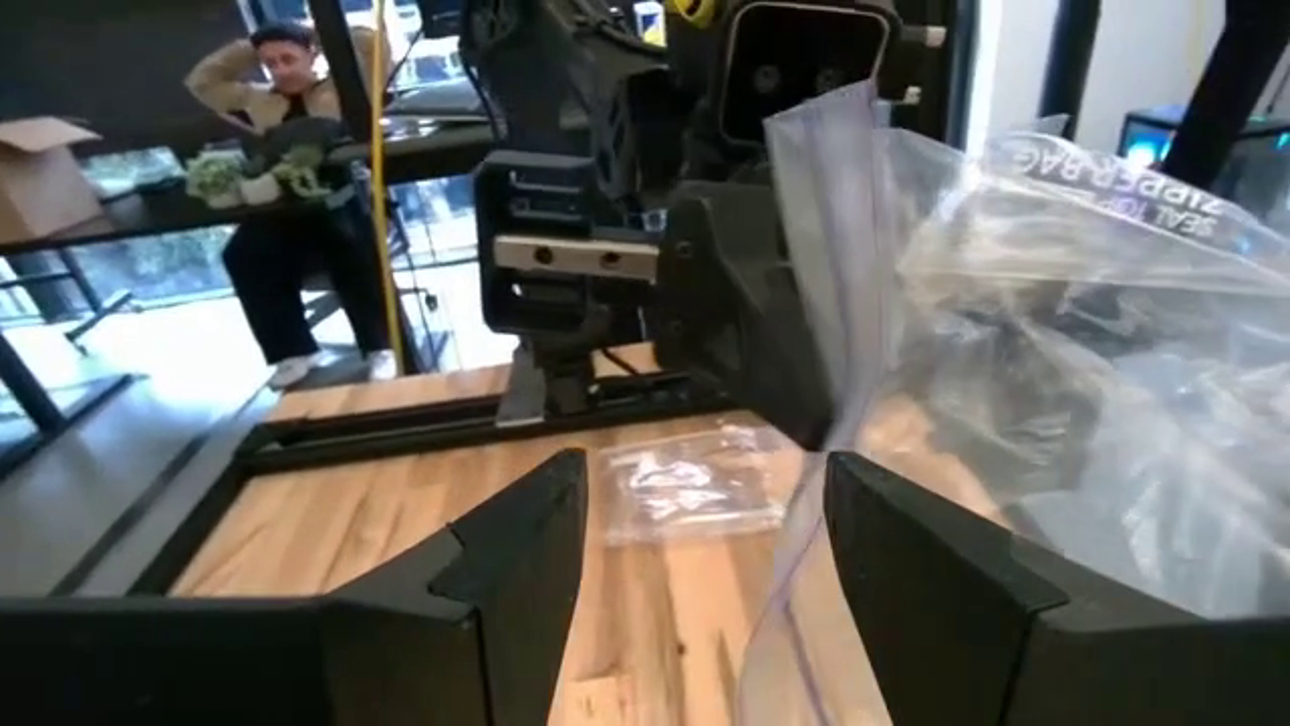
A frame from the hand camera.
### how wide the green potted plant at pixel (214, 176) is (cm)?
around 13.6cm

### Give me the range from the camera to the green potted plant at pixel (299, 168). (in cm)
around 182.3cm

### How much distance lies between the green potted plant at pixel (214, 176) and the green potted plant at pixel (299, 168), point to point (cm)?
around 21.8cm

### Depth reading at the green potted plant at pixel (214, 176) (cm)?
around 177.7cm

